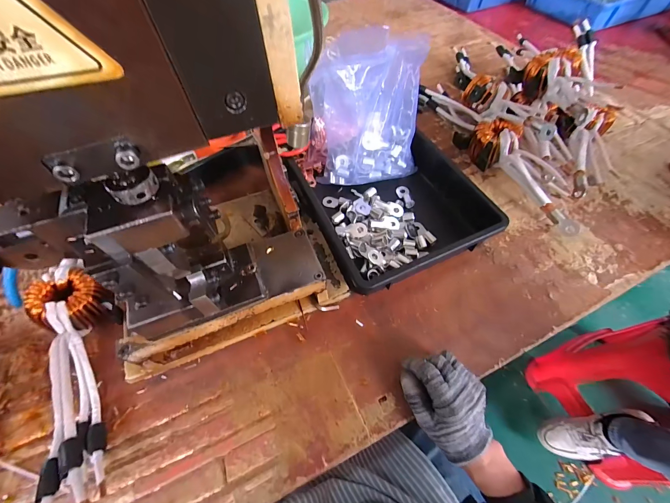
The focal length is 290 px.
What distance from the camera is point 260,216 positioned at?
47.6cm

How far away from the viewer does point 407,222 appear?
48.2 centimetres

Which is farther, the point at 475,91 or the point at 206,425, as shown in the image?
the point at 475,91

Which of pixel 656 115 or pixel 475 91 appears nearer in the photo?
pixel 475 91

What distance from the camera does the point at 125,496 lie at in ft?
1.02

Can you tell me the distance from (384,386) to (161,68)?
0.37 meters

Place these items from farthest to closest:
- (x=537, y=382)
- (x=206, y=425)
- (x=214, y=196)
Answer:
1. (x=537, y=382)
2. (x=214, y=196)
3. (x=206, y=425)

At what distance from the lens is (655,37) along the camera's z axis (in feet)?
3.30

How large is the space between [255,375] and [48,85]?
33.8 cm

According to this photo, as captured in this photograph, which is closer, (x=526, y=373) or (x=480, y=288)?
(x=480, y=288)

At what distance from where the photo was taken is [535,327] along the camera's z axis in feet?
1.30

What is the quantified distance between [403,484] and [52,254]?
53.7cm

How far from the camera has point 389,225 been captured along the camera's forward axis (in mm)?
470

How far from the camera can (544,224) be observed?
1.620 ft

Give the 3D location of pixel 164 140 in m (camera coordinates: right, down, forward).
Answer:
(-0.097, -0.063, 0.164)

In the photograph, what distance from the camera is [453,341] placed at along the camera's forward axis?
1.273 feet

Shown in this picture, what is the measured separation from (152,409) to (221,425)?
9.1 cm

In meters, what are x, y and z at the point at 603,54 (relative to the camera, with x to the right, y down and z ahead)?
(0.806, -0.590, 0.871)

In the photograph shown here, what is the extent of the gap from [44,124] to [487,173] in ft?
2.01

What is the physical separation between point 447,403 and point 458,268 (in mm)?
211

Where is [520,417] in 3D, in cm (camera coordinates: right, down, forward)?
(59.4, 53.2, 92.9)

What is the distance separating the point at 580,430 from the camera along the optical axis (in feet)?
2.42

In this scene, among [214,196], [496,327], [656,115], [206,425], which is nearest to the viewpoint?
[206,425]
